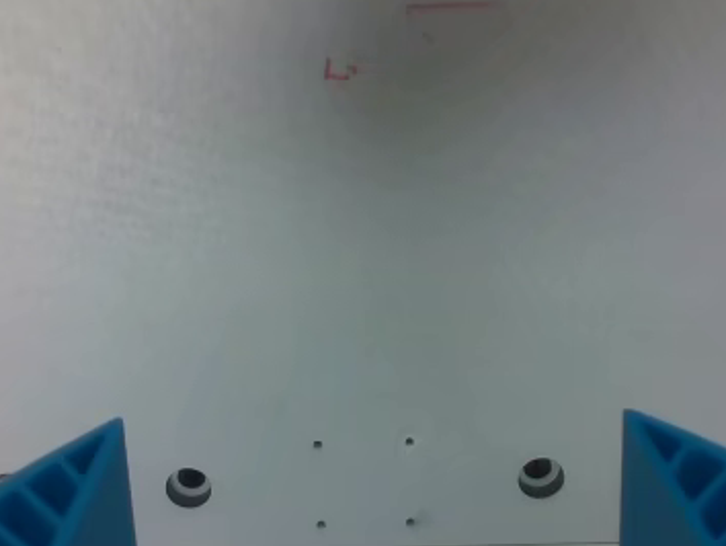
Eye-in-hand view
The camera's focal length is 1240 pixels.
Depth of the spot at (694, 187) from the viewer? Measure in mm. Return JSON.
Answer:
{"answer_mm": 458}
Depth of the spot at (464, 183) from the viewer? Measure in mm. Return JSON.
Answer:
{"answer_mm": 456}
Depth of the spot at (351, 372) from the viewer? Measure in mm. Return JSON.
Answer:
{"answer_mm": 482}
